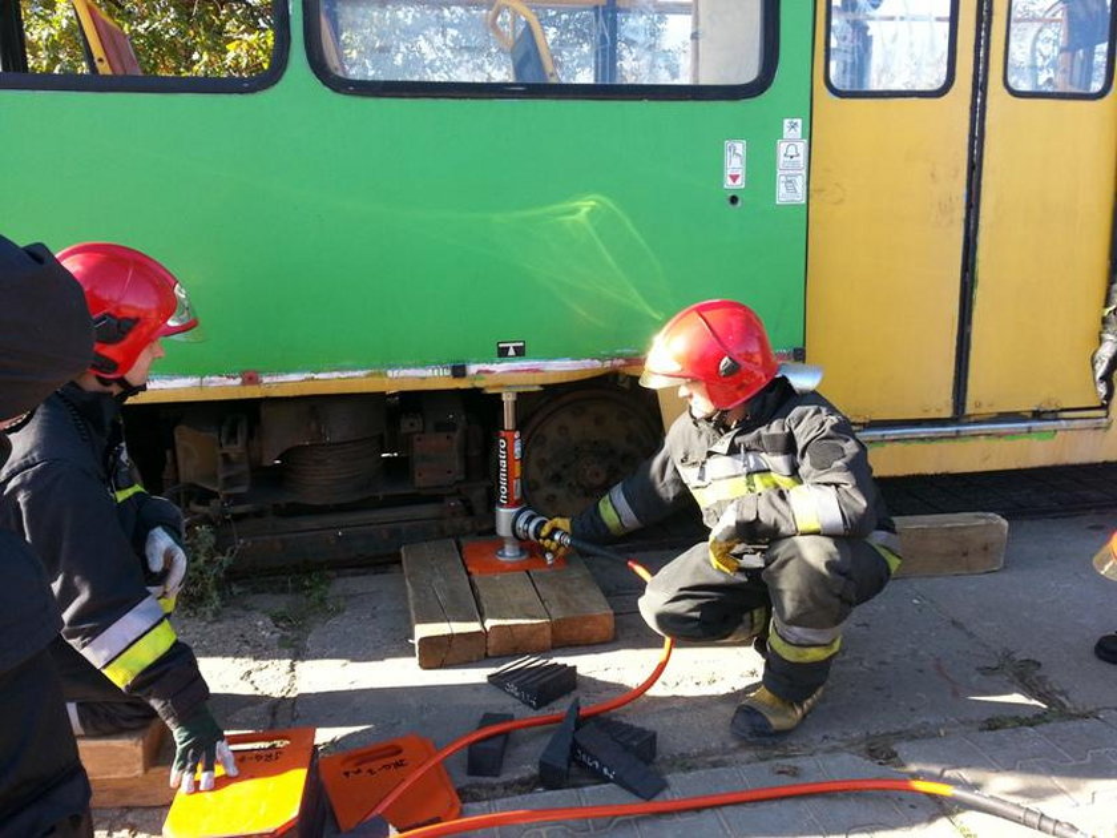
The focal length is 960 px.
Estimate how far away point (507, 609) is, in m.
3.50
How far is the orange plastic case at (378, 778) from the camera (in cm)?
265.0
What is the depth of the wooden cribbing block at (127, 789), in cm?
263.3
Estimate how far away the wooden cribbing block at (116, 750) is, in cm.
258.0
